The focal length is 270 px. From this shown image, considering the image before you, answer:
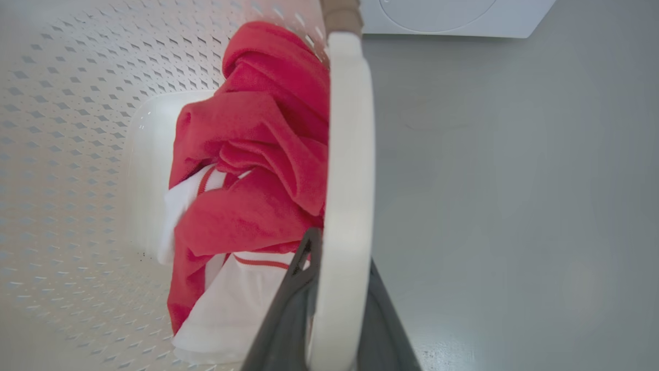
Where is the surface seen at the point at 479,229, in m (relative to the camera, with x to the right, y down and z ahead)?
(0.121, 0.036, 0.216)

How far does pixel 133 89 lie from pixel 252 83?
6.18 inches

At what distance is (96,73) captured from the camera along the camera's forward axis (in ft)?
0.680

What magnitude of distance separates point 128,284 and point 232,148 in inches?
6.53

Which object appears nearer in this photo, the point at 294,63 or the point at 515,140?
the point at 294,63

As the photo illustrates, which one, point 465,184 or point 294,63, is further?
point 465,184

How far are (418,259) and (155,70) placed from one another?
274 mm

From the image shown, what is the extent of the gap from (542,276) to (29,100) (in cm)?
40.7

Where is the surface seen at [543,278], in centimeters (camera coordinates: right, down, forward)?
(16.3, 7.1, 20.0)

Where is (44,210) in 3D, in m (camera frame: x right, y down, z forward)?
(-0.228, 0.020, 0.202)

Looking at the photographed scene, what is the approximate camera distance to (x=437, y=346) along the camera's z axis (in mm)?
212

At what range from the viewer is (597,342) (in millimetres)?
194

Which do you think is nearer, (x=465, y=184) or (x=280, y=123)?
(x=280, y=123)

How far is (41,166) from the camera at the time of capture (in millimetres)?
200

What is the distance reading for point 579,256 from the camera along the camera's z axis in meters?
0.197

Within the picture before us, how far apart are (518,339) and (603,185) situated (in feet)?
0.459

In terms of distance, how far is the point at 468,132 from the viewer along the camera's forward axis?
232 millimetres

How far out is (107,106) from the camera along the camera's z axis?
8.88 inches

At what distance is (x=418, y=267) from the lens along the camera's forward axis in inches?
8.79

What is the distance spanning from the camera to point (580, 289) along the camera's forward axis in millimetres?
195

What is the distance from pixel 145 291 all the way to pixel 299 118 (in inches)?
7.67
